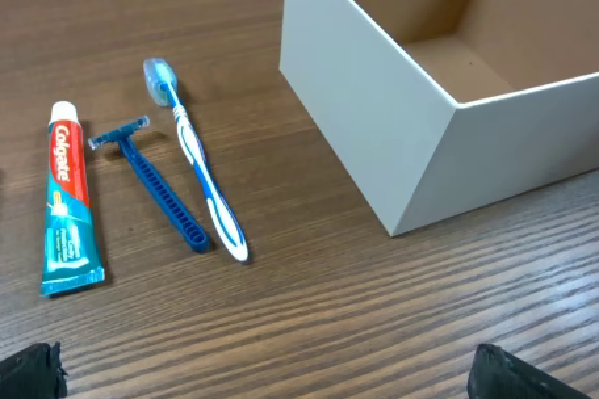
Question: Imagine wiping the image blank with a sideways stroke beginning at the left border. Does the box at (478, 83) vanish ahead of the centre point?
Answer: No.

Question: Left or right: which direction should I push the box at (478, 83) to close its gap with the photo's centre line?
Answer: Left.

